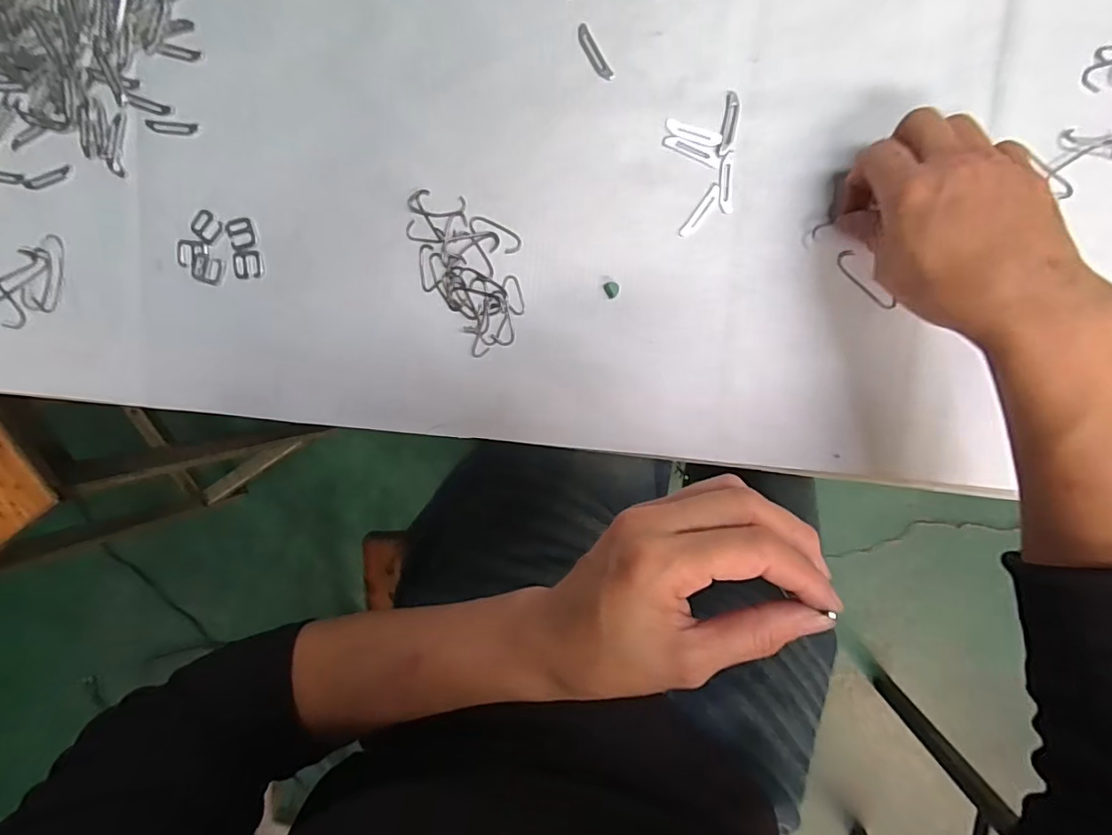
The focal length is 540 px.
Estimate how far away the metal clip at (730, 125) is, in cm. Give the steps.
Endpoints: (735, 92), (724, 152)
Real span ≈ 3.5 cm
Span in the image = √((735 - 724)² + (152 - 92)²) = 61 px
Depth = focal length · real span / span in the image = 540 · 3.5 / 61 = 31.0 cm
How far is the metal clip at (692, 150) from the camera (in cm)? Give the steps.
Endpoints: (666, 130), (730, 156)
Real span ≈ 4.0 cm
Span in the image = √((730 - 666)² + (156 - 130)²) = 69 px
Depth = focal length · real span / span in the image = 540 · 4.0 / 69 = 31.3 cm
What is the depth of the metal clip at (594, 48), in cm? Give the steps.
Endpoints: (579, 25), (610, 80)
Real span ≈ 3.7 cm
Span in the image = √((610 - 579)² + (80 - 25)²) = 63 px
Depth = focal length · real span / span in the image = 540 · 3.7 / 63 = 31.7 cm
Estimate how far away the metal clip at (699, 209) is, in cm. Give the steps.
Endpoints: (718, 186), (682, 237)
Real span ≈ 3.7 cm
Span in the image = √((718 - 682)² + (237 - 186)²) = 62 px
Depth = focal length · real span / span in the image = 540 · 3.7 / 62 = 32.2 cm
